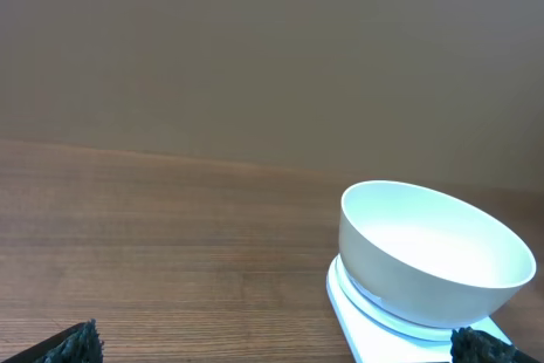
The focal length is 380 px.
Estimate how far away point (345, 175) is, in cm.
66.0
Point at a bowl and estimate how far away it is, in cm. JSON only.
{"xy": [438, 261], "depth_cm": 39.2}
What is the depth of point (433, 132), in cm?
67.1
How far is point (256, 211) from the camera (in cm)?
49.2
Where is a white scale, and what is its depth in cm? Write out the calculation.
Pixel: (400, 349)
Edges: (355, 358), (430, 327)
Size in the image = √((430 − 355)² + (358 − 327)²) = 81 px
True size ≈ 6.5 cm
Distance = focal length × true size ÷ size in the image = 380 × 6.5 ÷ 81 = 30.5 cm
